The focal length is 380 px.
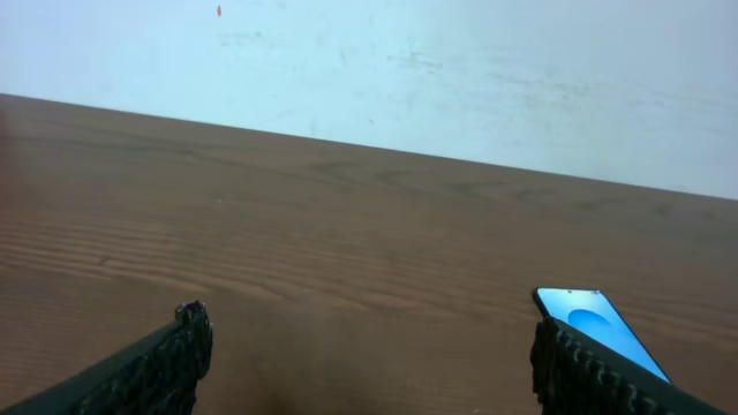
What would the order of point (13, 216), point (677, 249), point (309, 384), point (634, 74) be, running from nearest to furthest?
point (309, 384) < point (13, 216) < point (677, 249) < point (634, 74)

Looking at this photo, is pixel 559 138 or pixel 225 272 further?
pixel 559 138

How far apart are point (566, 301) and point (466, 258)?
0.103 m

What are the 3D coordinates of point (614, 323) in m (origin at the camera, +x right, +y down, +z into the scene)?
(0.222, 0.106, 0.340)

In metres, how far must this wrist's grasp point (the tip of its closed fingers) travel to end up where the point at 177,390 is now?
0.047

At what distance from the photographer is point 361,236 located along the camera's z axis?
0.410m

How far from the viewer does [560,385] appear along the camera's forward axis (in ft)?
0.295

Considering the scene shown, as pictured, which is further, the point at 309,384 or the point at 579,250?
the point at 579,250

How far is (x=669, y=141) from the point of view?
0.611 meters

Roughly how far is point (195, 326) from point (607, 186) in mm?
706

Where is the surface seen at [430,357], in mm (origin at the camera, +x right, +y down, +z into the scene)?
(46, 117, 292)

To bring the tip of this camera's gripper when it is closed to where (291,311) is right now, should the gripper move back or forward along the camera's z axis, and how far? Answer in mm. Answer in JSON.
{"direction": "forward", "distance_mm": 214}

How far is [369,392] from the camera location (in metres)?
0.260

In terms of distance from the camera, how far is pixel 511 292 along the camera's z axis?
370 mm

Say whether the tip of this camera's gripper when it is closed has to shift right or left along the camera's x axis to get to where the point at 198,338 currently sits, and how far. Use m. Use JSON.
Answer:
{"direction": "left", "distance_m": 0.043}

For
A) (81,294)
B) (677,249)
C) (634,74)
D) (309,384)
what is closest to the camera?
(309,384)

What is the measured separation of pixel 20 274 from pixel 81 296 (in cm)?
5.9

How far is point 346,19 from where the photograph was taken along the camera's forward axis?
1.700 ft

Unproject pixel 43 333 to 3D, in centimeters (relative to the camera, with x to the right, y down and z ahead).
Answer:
(-22.9, 8.8, 25.9)

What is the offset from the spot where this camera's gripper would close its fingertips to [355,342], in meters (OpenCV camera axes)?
(-0.012, 0.072, 0.197)

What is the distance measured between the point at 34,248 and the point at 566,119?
0.684 metres

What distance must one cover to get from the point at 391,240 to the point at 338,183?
12.9 centimetres

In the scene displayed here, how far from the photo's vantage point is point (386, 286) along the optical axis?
0.351 metres

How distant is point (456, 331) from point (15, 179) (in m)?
0.486

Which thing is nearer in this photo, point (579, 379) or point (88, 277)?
point (579, 379)

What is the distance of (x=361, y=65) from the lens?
550 millimetres

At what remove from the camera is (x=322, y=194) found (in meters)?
0.473
